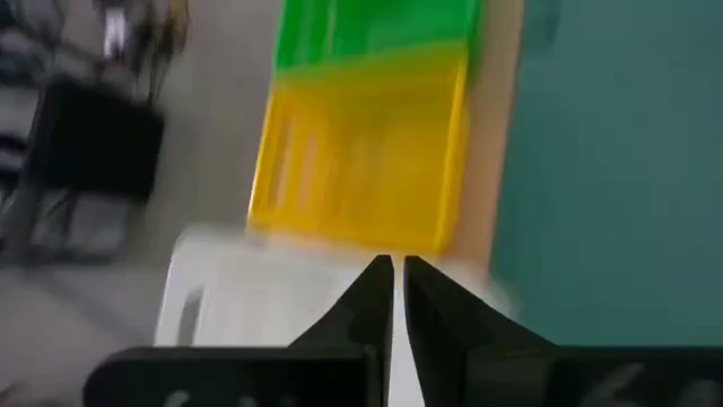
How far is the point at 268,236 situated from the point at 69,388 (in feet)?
10.110

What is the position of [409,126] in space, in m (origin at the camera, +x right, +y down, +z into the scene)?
(0.035, -0.063, 0.285)

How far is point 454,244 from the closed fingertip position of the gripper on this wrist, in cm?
15.3

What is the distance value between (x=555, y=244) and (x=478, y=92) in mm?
179

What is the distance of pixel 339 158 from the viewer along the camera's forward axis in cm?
31.8

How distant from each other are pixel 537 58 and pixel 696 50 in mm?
129

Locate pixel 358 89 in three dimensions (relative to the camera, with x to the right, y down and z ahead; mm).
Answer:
(-4, -86, 269)

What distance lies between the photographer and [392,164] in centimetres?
29.0

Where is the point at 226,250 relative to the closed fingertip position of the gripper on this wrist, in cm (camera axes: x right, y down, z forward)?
(-11.1, 1.2, 15.7)

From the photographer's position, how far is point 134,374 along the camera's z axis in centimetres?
3.4

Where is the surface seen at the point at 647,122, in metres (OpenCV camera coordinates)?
(0.255, -0.076, 0.326)

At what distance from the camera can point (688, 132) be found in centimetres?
30.9

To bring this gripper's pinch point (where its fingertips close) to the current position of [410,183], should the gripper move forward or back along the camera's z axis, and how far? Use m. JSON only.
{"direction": "forward", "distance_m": 0.171}

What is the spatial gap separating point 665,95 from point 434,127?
225 mm

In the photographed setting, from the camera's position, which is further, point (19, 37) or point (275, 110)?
point (19, 37)

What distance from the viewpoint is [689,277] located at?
0.293 metres

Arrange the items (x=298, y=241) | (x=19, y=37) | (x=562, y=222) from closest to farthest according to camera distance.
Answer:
(x=298, y=241)
(x=562, y=222)
(x=19, y=37)

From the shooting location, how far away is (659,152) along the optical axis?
31.8 cm

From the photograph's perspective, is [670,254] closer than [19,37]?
Yes

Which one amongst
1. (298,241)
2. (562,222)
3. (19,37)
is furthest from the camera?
(19,37)

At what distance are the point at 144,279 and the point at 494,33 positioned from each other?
2407mm

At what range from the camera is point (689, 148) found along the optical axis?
0.307 m

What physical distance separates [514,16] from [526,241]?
0.208 meters

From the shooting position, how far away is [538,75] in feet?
1.261

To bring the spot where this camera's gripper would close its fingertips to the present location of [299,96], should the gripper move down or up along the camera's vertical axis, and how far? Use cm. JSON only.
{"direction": "up", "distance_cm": 10.6}

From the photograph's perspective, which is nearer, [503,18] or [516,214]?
[503,18]

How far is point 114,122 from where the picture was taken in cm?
204.7
